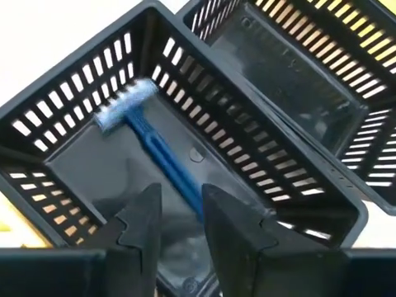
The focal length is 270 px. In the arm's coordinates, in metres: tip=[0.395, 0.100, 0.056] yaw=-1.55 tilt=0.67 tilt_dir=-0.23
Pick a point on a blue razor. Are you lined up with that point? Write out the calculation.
Blue razor: at (148, 136)
Spot straight below the gripper: (157, 209)
Gap right in the picture ≈ -0.008 m
Gap up in the picture ≈ 0.043 m
Picture right, in the arm's axes = (cos(yaw), sin(yaw)) = (cos(-1.55), sin(-1.55)) = (0.021, -1.000)
Picture up, in the arm's axes = (-sin(yaw), cos(yaw)) = (1.000, 0.021)
Move = gap right · picture right + gap up · picture up = -0.008 · (0.021, -1.000) + 0.043 · (1.000, 0.021) = (0.043, 0.009) m
Target = tip + move = (0.395, 0.100) + (0.043, 0.009) = (0.438, 0.109) m
Distance to move = √(0.043² + 0.009²) = 0.044 m
Lined up (within 0.02 m)? 0.044 ≥ 0.02, so no
